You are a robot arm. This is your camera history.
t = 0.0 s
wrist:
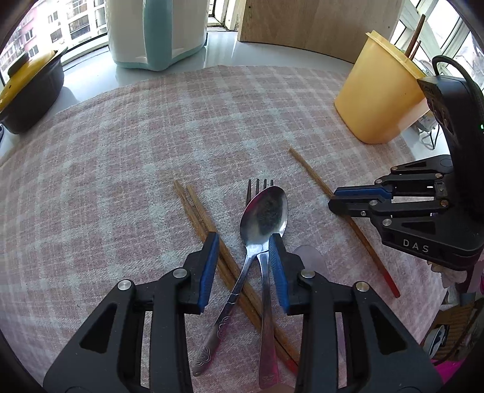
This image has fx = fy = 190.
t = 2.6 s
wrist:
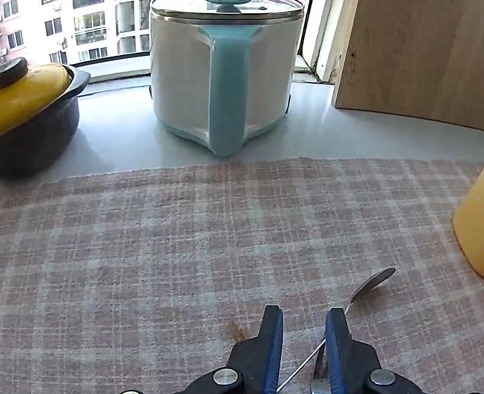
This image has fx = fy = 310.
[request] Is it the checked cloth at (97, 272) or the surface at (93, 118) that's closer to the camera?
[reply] the checked cloth at (97, 272)
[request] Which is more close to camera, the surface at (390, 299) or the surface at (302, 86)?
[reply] the surface at (390, 299)
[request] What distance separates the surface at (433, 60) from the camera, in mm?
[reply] ~382 millimeters
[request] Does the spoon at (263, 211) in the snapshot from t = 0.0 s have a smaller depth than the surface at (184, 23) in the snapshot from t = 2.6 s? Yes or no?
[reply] yes
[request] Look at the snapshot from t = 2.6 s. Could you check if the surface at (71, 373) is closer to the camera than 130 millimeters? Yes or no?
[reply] no
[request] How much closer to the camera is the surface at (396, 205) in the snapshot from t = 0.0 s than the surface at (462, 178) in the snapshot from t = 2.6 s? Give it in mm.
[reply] 243 millimeters
